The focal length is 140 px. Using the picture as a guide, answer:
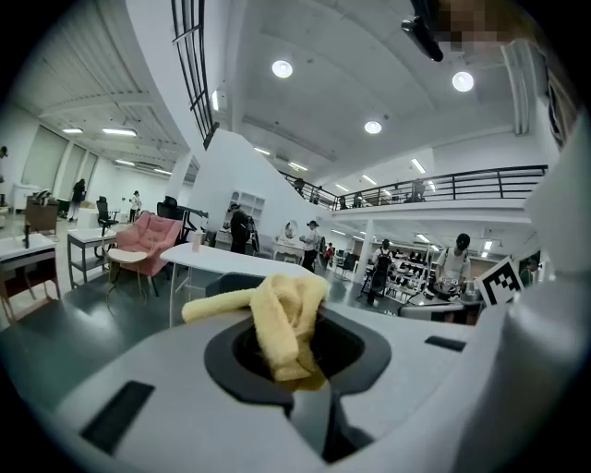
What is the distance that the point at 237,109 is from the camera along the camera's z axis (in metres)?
4.23

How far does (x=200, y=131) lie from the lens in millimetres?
2743

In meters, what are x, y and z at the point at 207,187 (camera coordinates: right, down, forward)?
(-2.400, -1.309, 3.368)

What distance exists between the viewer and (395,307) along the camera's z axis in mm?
2735

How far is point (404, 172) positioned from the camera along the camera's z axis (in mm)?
5740

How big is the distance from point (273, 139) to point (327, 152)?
307.4cm

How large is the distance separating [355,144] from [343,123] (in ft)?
4.35

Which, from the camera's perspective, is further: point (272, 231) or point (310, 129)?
point (310, 129)

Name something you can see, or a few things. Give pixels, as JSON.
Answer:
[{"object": "cloth", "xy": [282, 309]}]

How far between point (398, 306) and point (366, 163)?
659.5 centimetres

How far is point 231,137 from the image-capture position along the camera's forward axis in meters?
3.52

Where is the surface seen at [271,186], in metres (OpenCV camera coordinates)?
(-0.702, -1.499, 4.149)

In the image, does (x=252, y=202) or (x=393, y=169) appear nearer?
(x=252, y=202)

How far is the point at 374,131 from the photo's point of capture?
3612 millimetres

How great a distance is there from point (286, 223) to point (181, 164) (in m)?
3.32

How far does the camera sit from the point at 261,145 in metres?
7.54

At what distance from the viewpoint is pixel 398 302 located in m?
3.15

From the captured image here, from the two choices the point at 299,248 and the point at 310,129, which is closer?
the point at 299,248
